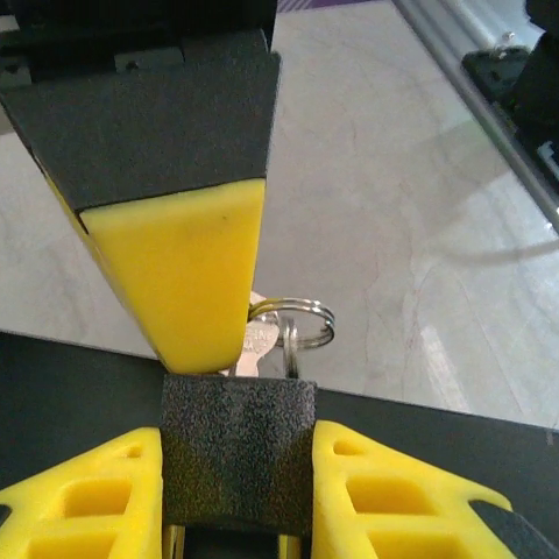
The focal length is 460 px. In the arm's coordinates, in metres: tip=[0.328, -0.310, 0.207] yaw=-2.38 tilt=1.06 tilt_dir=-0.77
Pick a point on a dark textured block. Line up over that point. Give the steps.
Dark textured block: pixel (238, 447)
Where the gripper would land: (238, 454)
Error right in the picture ≈ 0.000 m
Error up in the picture ≈ -0.001 m
Picture right, in the arm's axes = (cos(yaw), sin(yaw)) = (cos(-2.38), sin(-2.38)) = (-0.724, -0.690)
Picture up, in the arm's axes = (-sin(yaw), cos(yaw)) = (0.690, -0.724)
Move = error right * picture right + error up * picture up = 0.000 * (-0.724, -0.690) + (-0.001) * (0.690, -0.724) = (-0.001, 0.001) m
New position = tip + move = (0.328, -0.310) + (-0.001, 0.001) = (0.327, -0.309) m
Length of the move = sqrt((-0.001)^2 + 0.001^2) = 0.001 m
Lined up before moving (within 0.02 m)? 0.001 < 0.02, so yes
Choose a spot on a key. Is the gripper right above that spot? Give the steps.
Key: pixel (261, 338)
Where the gripper would land: (238, 454)
Error right in the picture ≈ 0.006 m
Error up in the picture ≈ 0.025 m
Picture right, in the arm's axes = (cos(yaw), sin(yaw)) = (cos(-2.38), sin(-2.38)) = (-0.724, -0.690)
Picture up, in the arm's axes = (-sin(yaw), cos(yaw)) = (0.690, -0.724)
Move = error right * picture right + error up * picture up = 0.006 * (-0.724, -0.690) + 0.025 * (0.690, -0.724) = (0.013, -0.022) m
New position = tip + move = (0.328, -0.310) + (0.013, -0.022) = (0.341, -0.332) m
Length of the move = sqrt(0.013^2 + (-0.022)^2) = 0.026 m
Lined up (within 0.02 m)? 0.026 >= 0.02, so no
